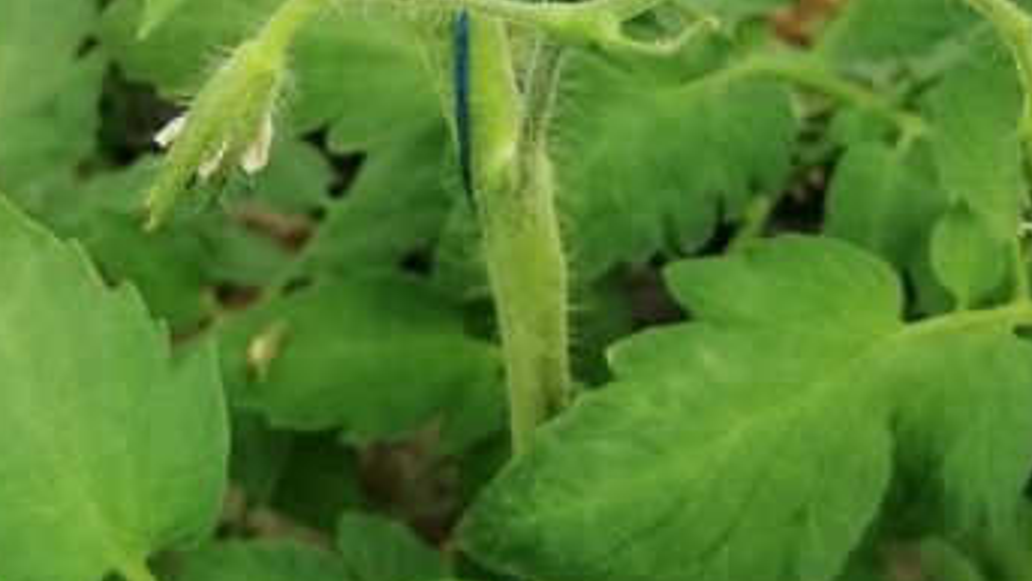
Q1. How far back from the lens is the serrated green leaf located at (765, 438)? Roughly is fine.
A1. ~32 centimeters.

